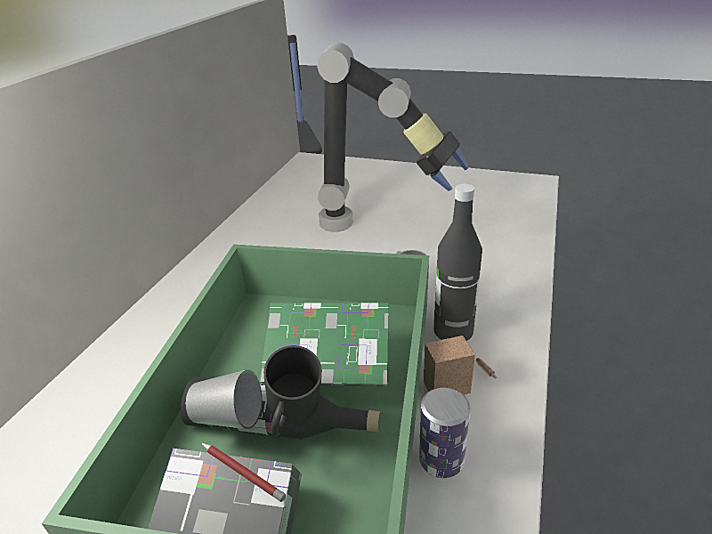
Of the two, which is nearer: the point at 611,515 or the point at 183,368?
the point at 183,368

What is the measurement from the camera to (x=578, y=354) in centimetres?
181.5

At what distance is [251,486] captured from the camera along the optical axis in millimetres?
659

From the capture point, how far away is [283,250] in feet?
3.444

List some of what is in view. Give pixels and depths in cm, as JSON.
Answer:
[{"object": "bottle", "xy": [457, 271], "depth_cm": 88.9}, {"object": "cup", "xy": [220, 400], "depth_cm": 71.6}]

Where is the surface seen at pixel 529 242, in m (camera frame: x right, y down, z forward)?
(0.415, -0.059, 1.257)

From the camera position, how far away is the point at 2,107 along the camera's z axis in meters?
0.784

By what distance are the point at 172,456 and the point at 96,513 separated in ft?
0.371

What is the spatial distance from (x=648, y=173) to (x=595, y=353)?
1.631 metres

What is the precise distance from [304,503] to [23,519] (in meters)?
0.391

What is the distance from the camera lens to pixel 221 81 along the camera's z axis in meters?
1.303

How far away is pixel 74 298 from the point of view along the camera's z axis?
966mm

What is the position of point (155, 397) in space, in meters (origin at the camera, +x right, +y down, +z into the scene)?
(-0.304, 0.197, 0.792)

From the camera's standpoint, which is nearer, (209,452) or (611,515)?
(209,452)

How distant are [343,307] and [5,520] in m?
0.566

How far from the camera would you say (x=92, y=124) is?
94.6 centimetres

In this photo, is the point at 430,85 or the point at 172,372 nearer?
the point at 172,372

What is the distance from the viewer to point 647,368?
1.750 metres
